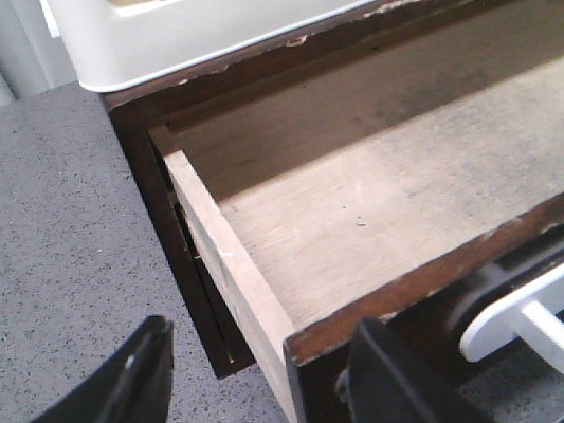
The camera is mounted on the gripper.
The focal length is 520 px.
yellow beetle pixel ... Not in view
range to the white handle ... 166 mm
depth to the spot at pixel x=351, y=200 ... 279 mm
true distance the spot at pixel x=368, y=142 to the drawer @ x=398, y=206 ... 52 mm
